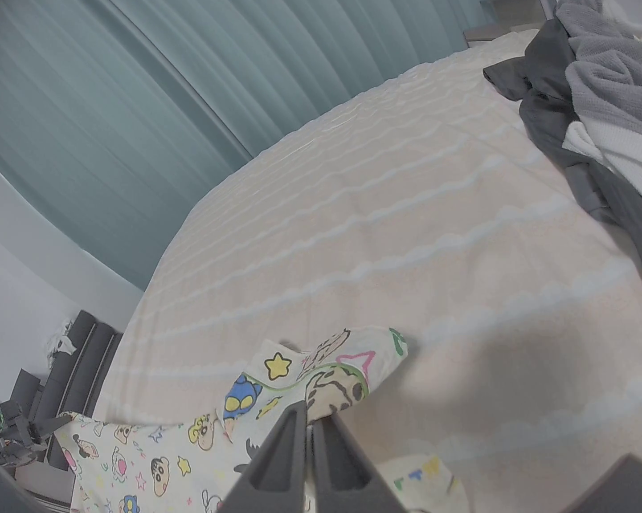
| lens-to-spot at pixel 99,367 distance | 46 inches |
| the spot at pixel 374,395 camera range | 5 inches |
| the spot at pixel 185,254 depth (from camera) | 24 inches |
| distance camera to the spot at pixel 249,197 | 24 inches |
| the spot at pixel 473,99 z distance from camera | 13 inches |
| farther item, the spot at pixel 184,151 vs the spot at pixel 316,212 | the spot at pixel 184,151 |
